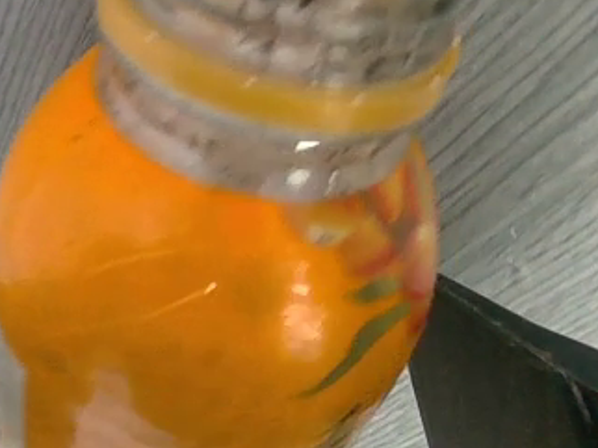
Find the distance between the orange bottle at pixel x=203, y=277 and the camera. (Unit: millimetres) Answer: about 88 millimetres
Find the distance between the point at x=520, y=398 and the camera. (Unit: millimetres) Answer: about 100 millimetres
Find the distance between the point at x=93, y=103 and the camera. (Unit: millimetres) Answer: about 93 millimetres
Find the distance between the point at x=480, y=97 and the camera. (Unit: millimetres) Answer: about 120 millimetres
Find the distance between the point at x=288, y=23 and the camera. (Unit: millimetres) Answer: about 79 millimetres
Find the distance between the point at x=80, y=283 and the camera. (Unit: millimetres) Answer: about 91 millimetres
